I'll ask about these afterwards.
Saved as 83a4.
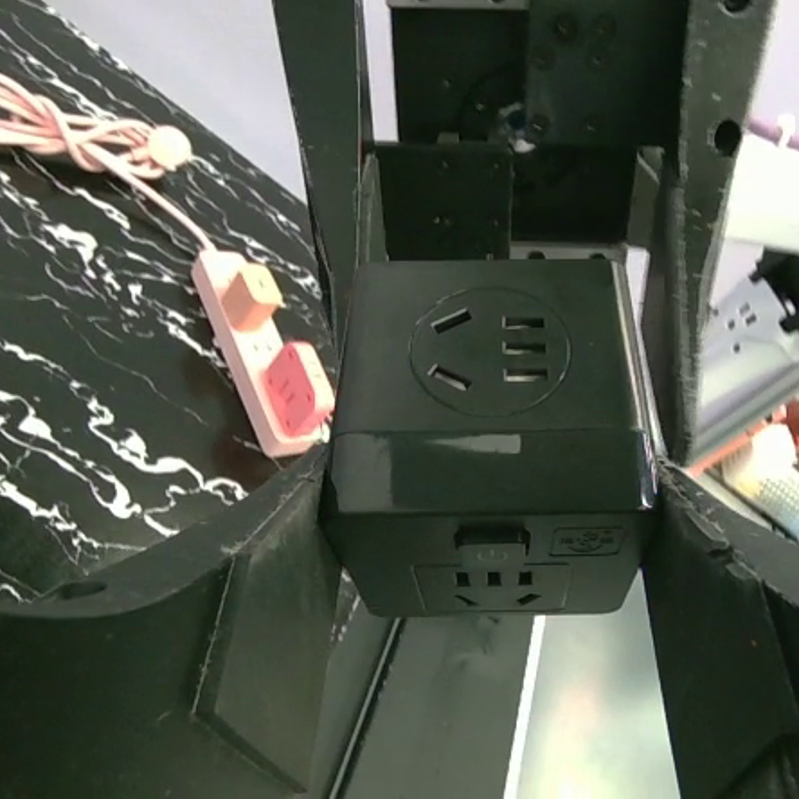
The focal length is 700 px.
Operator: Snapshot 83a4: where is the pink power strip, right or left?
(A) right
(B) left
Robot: B
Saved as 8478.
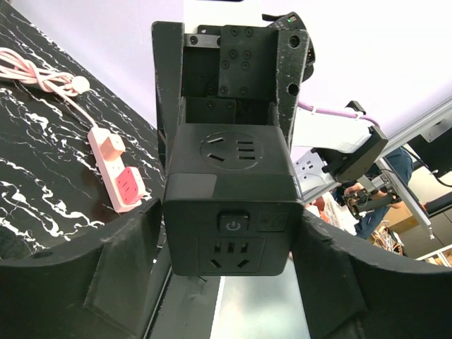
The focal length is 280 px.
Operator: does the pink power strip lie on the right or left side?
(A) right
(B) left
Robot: B
